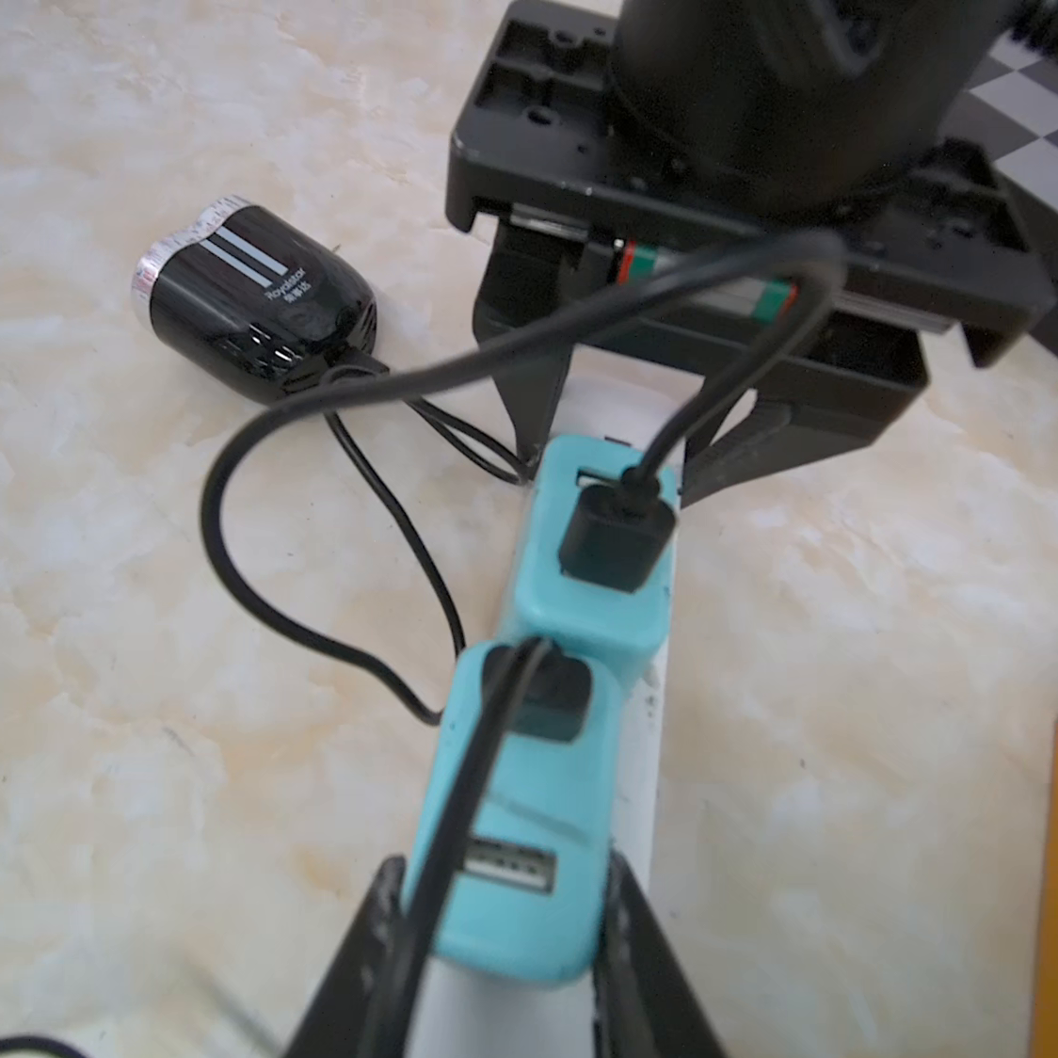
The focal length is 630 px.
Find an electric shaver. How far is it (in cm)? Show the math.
Pixel: (253, 302)
Endpoints: (163, 239), (347, 364)
Span in pixels = √((347 - 163)² + (364 - 239)²) = 222 px
Actual span ≈ 6.6 cm
Distance from the camera = focal length × actual span / span in pixels = 630 × 6.6 / 222 = 18.7 cm
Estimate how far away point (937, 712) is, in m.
0.178
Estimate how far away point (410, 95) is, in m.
0.306
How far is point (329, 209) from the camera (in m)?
0.261
